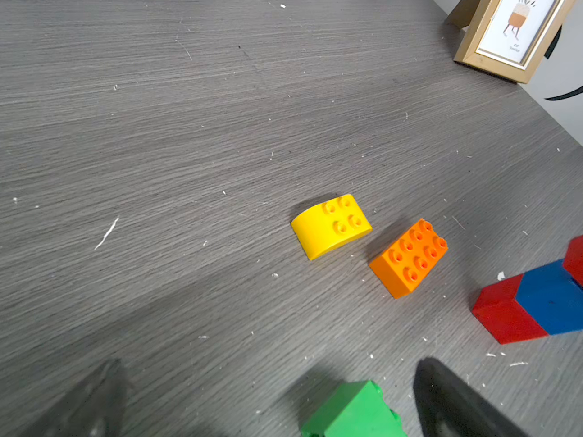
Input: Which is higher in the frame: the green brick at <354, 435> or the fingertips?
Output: In the frame, the fingertips appear higher than the green brick at <354, 435>.
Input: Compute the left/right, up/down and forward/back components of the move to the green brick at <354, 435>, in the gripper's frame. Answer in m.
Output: Go 0.045m right, 0.075m down and 0.024m forward.
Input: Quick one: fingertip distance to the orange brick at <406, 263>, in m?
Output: It's 0.173m.
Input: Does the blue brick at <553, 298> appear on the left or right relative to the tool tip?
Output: Right!
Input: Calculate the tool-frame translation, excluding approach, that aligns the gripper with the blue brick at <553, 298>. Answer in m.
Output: It's 0.194m right and 0.055m down.
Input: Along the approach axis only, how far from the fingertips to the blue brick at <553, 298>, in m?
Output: About 0.092m, forward only.
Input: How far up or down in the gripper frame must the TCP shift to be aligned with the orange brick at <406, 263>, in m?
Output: It's 0.052m down.
